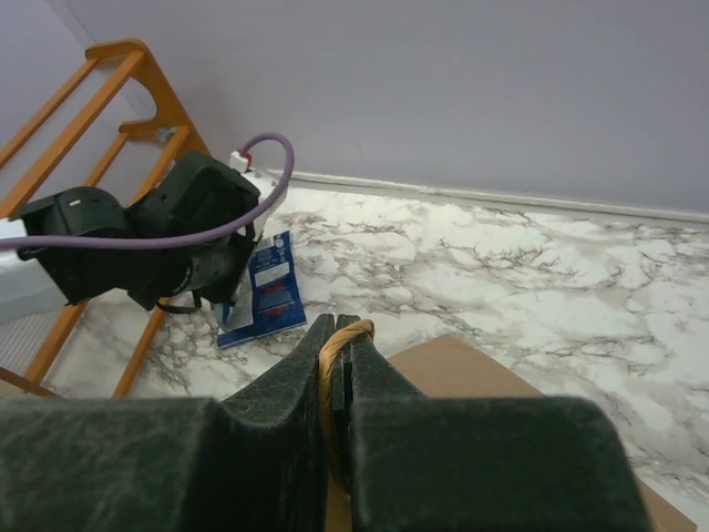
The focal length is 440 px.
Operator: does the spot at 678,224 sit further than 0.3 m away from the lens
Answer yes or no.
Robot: Yes
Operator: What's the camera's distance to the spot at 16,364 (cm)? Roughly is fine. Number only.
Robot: 52
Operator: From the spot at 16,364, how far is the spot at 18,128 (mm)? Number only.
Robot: 422
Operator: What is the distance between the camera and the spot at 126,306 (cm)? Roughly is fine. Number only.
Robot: 74
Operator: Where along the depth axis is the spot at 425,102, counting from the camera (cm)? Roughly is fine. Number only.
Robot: 63
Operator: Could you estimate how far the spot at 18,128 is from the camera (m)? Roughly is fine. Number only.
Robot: 0.71
